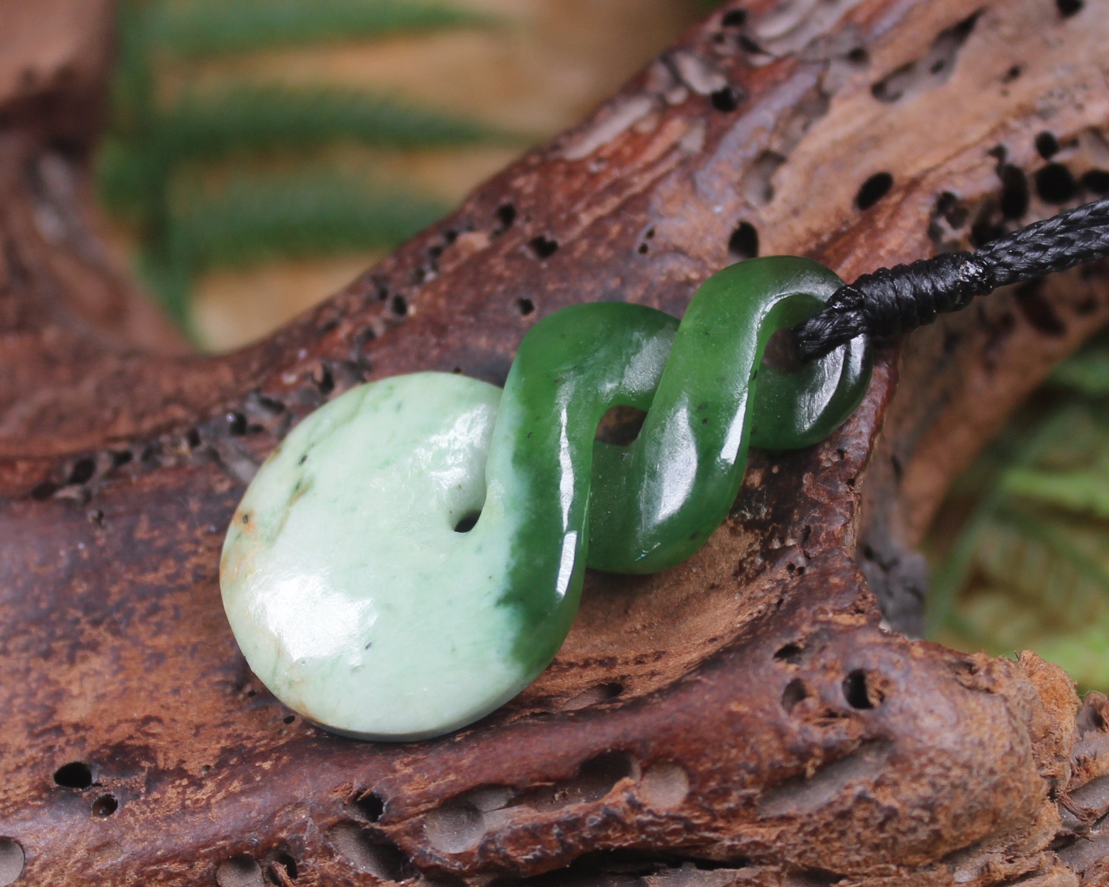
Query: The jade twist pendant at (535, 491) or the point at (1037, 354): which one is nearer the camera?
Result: jade twist pendant at (535, 491)
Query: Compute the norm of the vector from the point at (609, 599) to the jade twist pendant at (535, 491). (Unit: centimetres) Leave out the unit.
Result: 1.2
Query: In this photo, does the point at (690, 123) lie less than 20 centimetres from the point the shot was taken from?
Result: yes
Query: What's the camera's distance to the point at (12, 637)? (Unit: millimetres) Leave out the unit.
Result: 113
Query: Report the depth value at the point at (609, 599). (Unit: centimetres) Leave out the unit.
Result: 10.8
